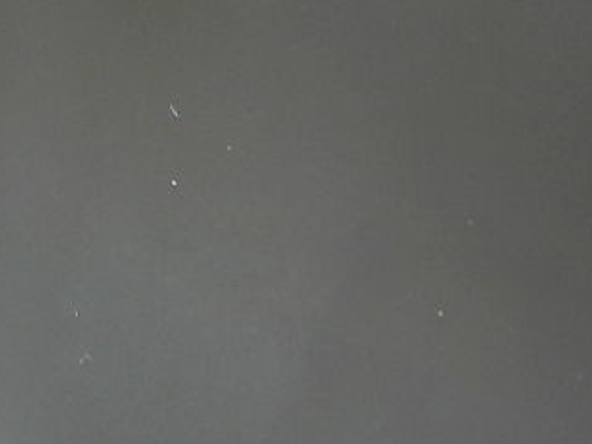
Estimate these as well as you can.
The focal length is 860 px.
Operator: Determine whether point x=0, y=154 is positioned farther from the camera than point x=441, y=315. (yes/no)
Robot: yes
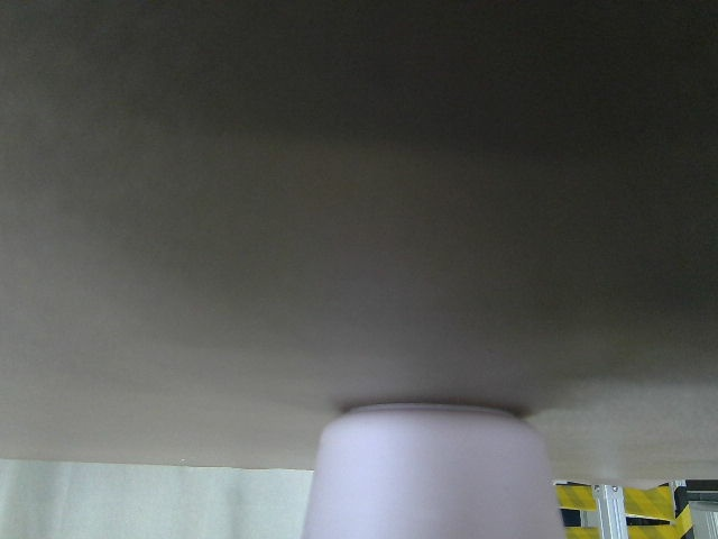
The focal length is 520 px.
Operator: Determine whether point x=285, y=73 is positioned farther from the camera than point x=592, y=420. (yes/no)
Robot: no
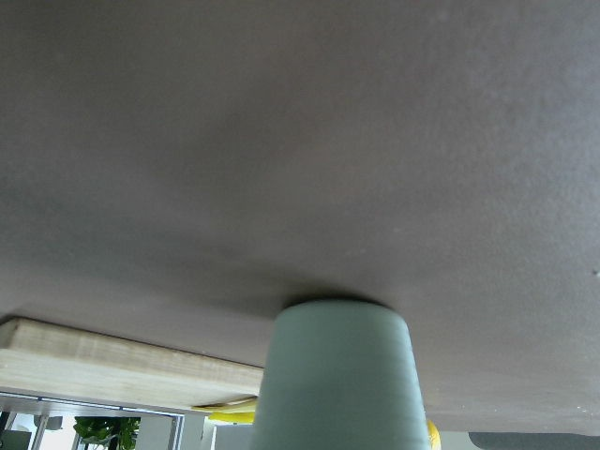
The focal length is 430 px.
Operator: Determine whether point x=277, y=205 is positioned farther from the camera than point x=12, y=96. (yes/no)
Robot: yes
